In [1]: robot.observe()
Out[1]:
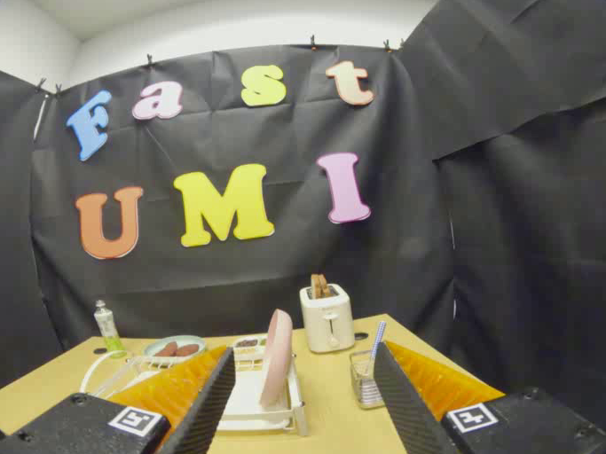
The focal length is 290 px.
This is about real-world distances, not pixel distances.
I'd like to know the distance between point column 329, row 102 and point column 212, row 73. About 0.551 m
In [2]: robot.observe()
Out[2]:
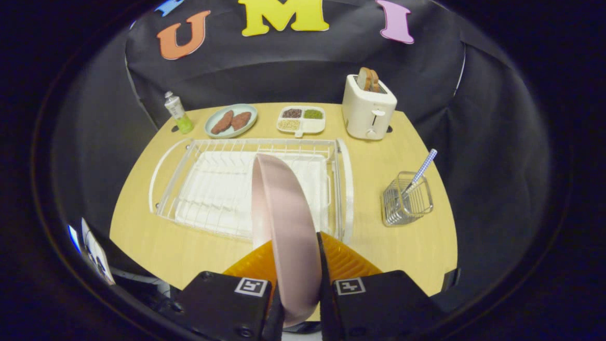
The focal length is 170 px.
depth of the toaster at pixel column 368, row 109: About 0.404 m
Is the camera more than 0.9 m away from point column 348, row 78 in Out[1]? Yes
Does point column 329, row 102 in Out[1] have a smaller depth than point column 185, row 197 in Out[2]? No
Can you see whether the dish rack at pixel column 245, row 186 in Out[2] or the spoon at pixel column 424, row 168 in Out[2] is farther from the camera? The dish rack
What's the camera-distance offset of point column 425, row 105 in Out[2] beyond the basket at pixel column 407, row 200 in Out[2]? About 0.369 m
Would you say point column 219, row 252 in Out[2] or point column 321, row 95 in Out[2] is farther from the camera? Point column 321, row 95 in Out[2]
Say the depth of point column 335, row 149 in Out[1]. About 1.129 m
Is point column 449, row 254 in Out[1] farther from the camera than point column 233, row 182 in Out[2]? Yes
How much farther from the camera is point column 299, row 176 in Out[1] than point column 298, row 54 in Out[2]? 0.577 m
